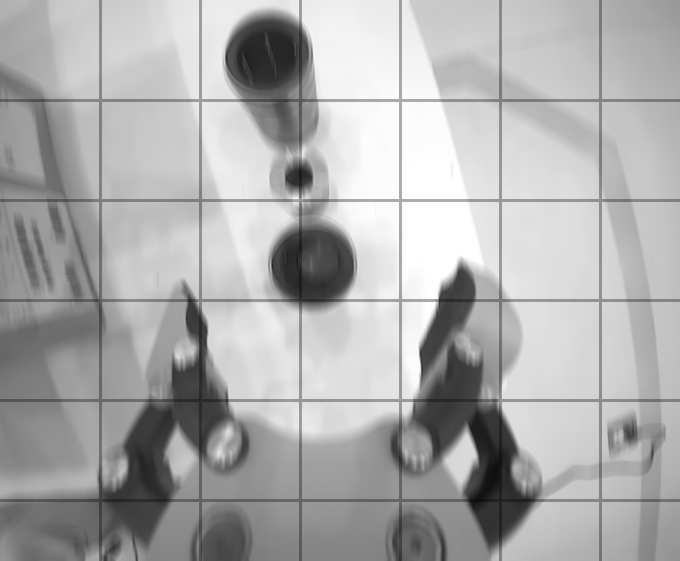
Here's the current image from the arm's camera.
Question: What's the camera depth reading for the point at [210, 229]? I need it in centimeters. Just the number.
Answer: 21.3

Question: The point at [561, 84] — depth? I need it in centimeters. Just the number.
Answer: 73.2

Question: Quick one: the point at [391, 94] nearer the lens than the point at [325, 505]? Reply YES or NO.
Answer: NO

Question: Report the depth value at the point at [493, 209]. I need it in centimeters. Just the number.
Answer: 77.0

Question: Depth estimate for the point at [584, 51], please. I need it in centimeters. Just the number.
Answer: 71.9

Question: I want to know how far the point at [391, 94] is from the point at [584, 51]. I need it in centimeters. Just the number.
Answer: 111.9

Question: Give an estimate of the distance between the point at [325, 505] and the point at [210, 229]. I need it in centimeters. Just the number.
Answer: 21.1

